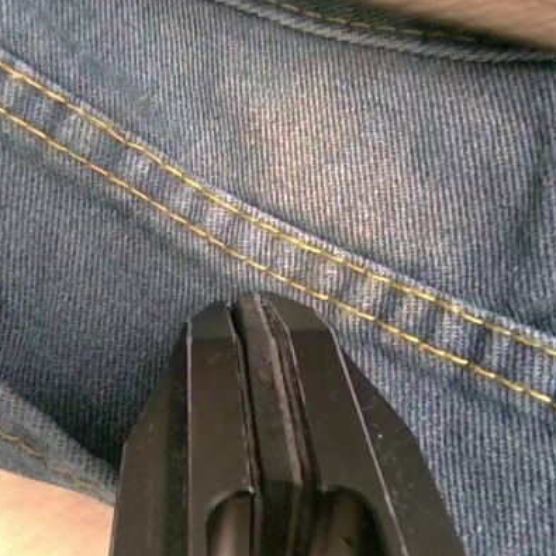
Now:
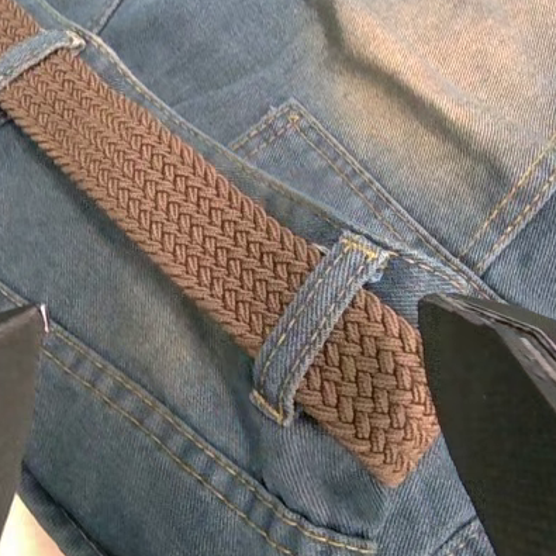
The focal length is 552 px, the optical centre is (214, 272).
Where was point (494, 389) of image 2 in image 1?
on the gripper
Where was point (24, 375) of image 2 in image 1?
on the gripper
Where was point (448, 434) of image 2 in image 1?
on the gripper
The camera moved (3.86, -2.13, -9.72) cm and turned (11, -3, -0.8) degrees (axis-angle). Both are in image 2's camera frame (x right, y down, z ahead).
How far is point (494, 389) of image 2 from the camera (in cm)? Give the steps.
Match in image 1: it moves with the camera, so can't triangulate
Depth ≈ 7.5 cm
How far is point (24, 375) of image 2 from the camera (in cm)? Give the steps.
Match in image 1: it moves with the camera, so can't triangulate
Depth ≈ 8.9 cm
